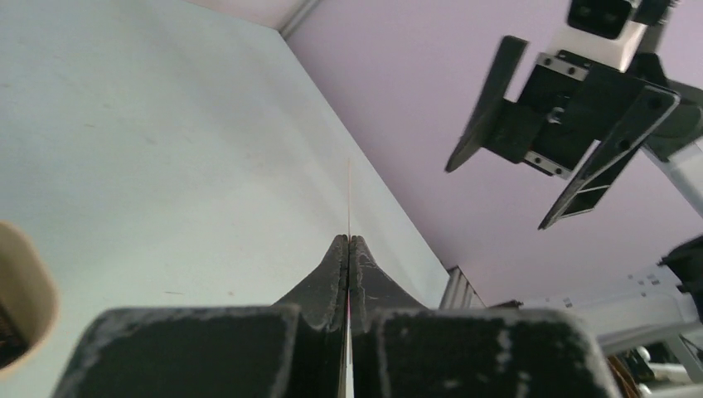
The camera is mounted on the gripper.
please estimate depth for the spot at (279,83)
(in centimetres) 70.4 centimetres.
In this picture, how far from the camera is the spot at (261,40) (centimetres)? 74.6 centimetres.
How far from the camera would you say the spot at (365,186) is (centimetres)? 73.9 centimetres.
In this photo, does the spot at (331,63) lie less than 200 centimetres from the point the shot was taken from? Yes.
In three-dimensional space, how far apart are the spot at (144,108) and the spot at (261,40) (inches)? 16.3 inches.
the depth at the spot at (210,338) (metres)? 0.032 metres.
